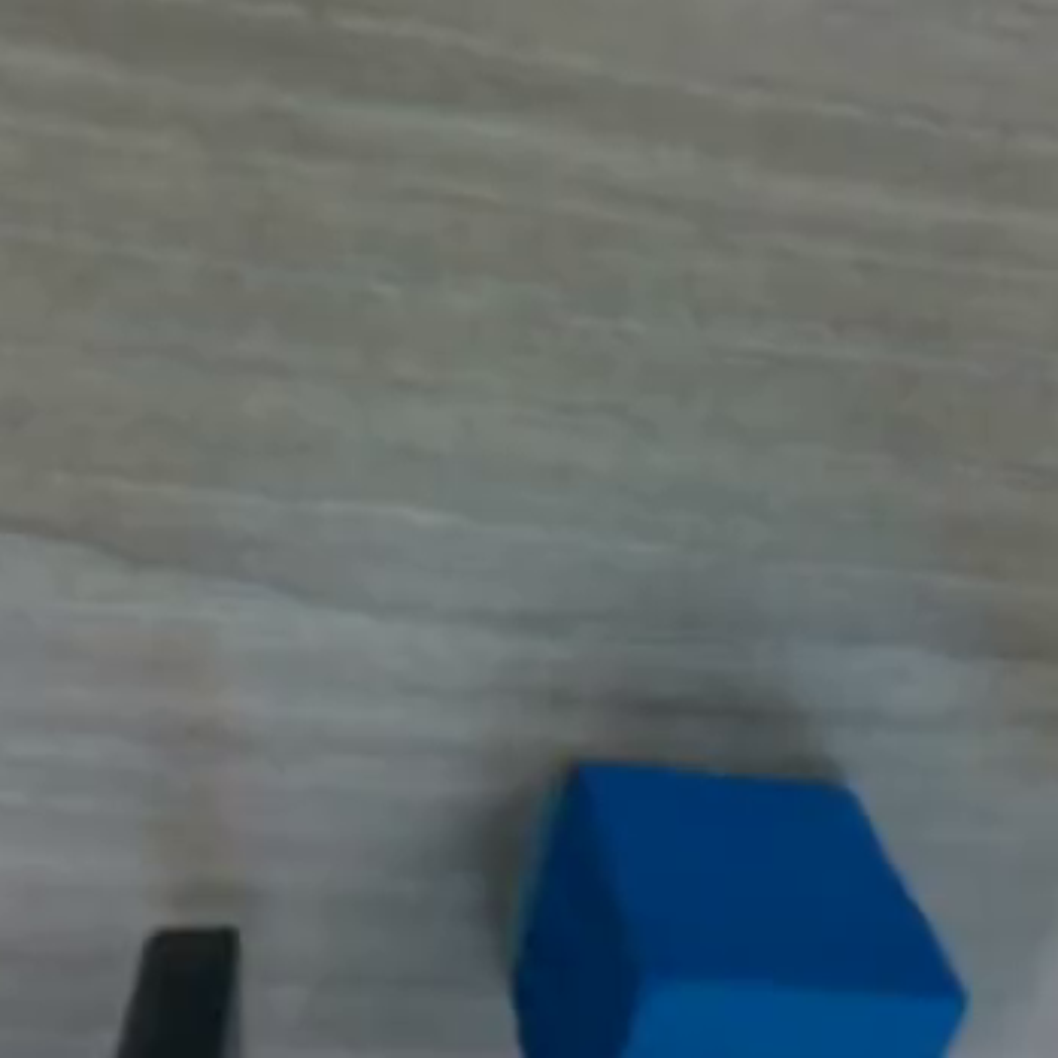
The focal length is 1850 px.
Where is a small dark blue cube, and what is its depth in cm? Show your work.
Position in the image: (710, 914)
Edge pixels: (529, 910), (920, 910)
Apparent size = 920 - 529 = 391 px
Actual size ≈ 3.2 cm
Depth = focal length * actual size / apparent size = 1850 * 3.2 / 391 = 15.1 cm
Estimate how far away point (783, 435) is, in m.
0.145
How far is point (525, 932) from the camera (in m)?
0.160
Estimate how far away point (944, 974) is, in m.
0.138
